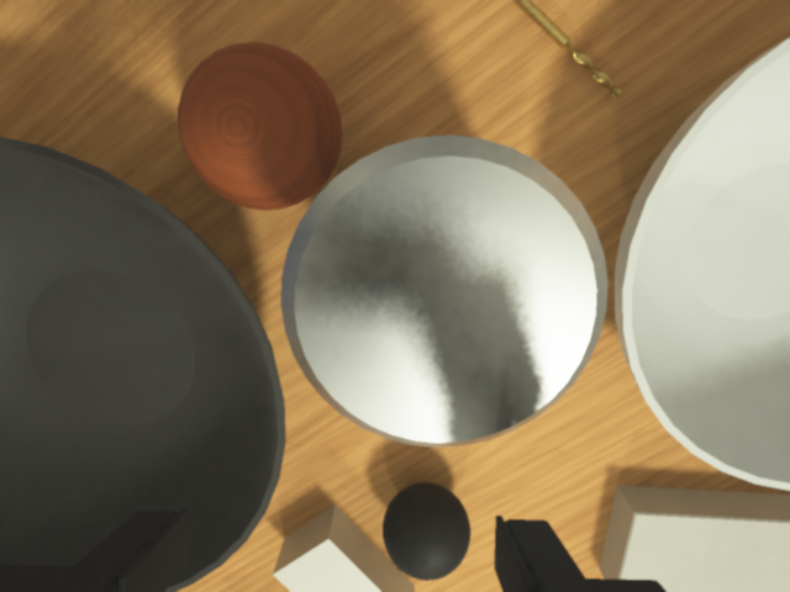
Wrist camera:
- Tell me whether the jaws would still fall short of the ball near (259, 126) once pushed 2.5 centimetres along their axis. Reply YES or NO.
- YES
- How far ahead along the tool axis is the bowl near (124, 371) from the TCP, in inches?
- roughly 4.7 inches
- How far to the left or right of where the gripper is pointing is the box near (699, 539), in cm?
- right 16.1 centimetres
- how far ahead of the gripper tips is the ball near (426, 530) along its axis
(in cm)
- roughly 9.9 centimetres
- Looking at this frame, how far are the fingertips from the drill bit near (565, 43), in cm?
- roughly 18.8 centimetres
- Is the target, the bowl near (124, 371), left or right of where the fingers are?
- left
